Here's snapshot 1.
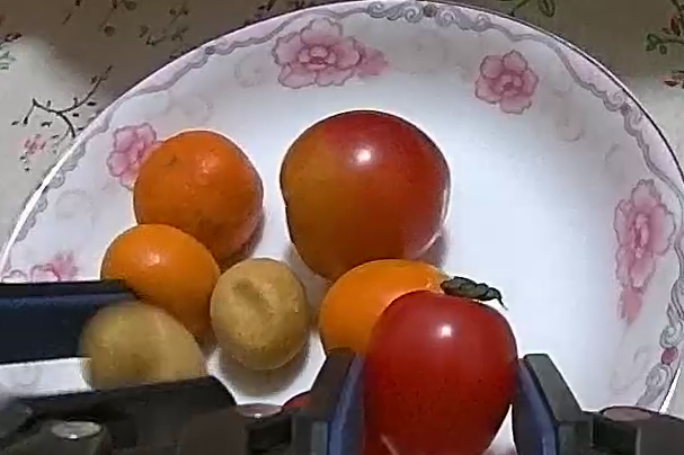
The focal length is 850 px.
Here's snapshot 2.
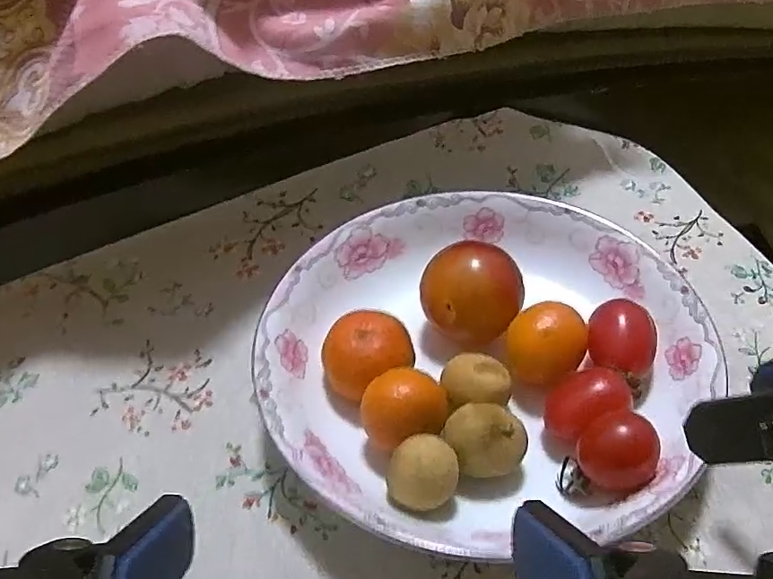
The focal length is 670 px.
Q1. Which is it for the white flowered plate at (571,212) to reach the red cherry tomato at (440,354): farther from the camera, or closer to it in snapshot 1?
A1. closer

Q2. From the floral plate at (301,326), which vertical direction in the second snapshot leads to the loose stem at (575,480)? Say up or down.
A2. down

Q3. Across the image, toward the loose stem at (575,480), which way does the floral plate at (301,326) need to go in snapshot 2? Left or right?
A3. right

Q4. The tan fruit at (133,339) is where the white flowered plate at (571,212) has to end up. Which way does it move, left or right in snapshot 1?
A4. left

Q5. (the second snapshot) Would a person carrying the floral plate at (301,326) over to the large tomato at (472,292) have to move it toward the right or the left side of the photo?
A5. right

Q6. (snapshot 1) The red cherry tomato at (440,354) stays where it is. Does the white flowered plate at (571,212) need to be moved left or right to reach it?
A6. left

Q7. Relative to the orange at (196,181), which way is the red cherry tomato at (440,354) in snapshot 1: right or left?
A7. right

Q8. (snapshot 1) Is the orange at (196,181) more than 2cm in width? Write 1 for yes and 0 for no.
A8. 1

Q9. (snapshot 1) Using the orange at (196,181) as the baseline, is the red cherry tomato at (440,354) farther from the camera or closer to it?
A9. closer

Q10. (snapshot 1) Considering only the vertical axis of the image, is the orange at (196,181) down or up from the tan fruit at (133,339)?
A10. up

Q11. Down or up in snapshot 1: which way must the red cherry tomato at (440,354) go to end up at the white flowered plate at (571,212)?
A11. up

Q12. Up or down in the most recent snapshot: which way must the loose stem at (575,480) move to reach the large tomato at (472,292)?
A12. up

